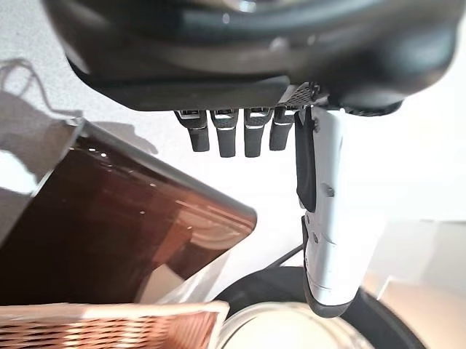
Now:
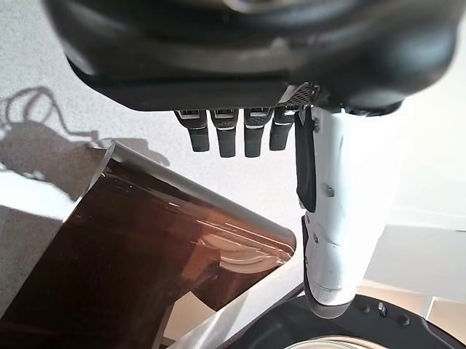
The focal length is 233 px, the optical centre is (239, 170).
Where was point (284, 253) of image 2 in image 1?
[246, 229]
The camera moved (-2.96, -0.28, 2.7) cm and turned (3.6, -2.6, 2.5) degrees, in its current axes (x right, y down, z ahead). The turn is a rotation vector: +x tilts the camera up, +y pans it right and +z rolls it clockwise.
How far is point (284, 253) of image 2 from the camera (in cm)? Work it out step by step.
In image 1: (246, 229)
Lens distortion: small
Corrected for the turn = (246, 229) rotated by (-3.6, 2.6, -2.5) degrees = (260, 244)
Disparity in x = 260 - 284 = -24 px
Pixels from centre = 260 - 239 = 21 px
Depth = (focal length × move right - pixels from centre × move ahead) / disparity = (233 × (-2.96) - 21 × 2.7) / (-24) = (-689.68 - 56.7) / (-24) = -746.38 / (-24) = 31.1 cm
